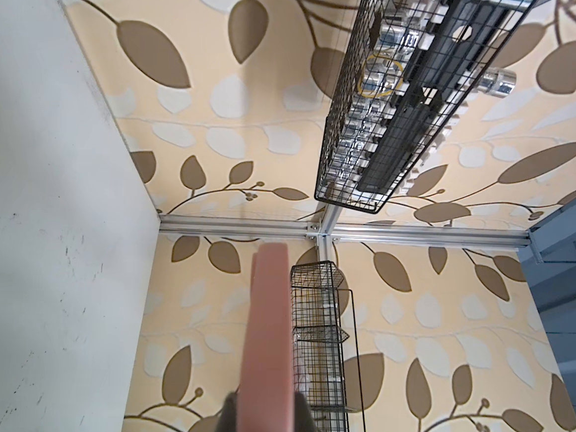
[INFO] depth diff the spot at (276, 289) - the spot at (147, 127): -48.3 cm.
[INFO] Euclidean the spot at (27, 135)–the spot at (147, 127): 27.0 cm.
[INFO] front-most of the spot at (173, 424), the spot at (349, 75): The spot at (349, 75).
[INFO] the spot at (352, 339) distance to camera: 75.3 cm.
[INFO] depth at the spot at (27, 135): 31.1 cm.
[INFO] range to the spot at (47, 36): 34.1 cm.
